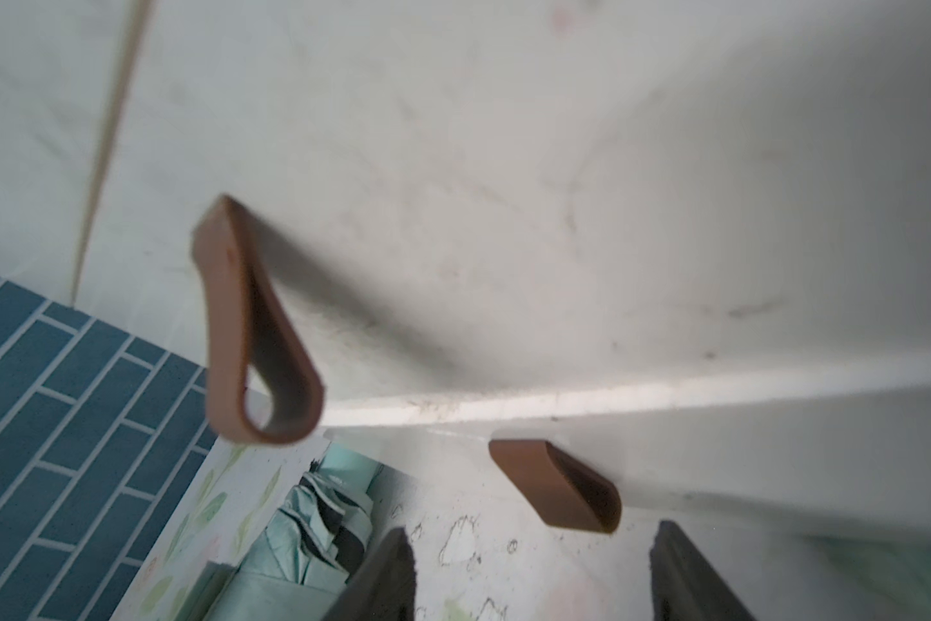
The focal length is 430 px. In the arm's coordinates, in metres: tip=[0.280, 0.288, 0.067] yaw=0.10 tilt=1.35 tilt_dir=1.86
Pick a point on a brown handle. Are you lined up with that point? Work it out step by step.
Brown handle: pixel (254, 336)
Going straight down, the gripper lands at: (522, 541)
Error right in the image ≈ 0.008 m (as if seen from straight overhead; perspective puts the point's pixel left of the landing spot)
Error up in the image ≈ 0.005 m
Image right, in the arm's axes = (cos(yaw), sin(yaw)) = (cos(0.10), sin(0.10)) = (0.995, 0.100)
Image up, in the arm's axes = (-sin(yaw), cos(yaw)) = (-0.100, 0.995)
Move = error right * image right + error up * image up = 0.008 * (0.995, 0.100) + 0.005 * (-0.100, 0.995) = (0.007, 0.006) m
Goal = tip + move = (0.280, 0.288) + (0.007, 0.006) = (0.287, 0.294) m
Length of the move = sqrt(0.007^2 + 0.006^2) = 0.009 m
Lined up (within 0.02 m)? 0.009 < 0.02, so yes
